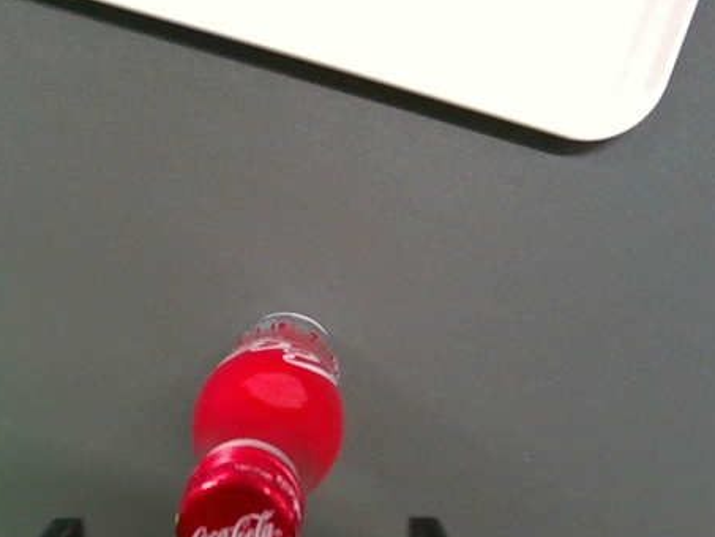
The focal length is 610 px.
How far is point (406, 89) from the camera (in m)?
0.282
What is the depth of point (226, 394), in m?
0.189
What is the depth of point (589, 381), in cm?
30.1
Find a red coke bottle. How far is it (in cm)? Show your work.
Position in the image: (267, 417)
Edges: (193, 438), (333, 460)
Size in pixels = √((333 - 193)² + (460 - 438)²) = 142 px
Real size ≈ 4.5 cm
Distance = focal length · real size / size in pixels = 610 · 4.5 / 142 = 19.3 cm
